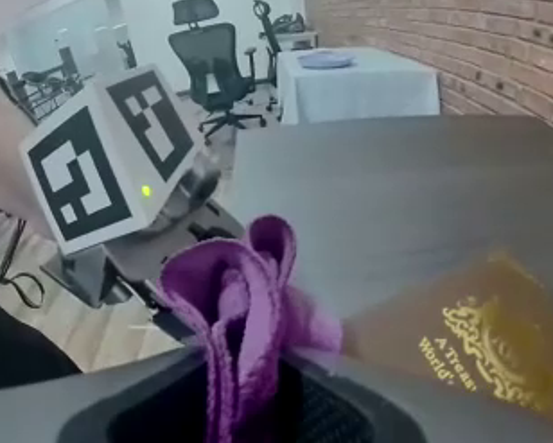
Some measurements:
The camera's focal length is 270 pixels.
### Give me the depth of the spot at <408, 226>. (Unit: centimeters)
I'd say 30.6 cm.

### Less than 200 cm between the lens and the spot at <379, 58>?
yes

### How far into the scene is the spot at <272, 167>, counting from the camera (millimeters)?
431 mm from the camera.

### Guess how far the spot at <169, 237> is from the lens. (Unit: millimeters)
That's 152 mm.

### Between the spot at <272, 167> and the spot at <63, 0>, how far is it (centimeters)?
About 508.3 cm apart.

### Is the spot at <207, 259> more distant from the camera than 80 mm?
yes

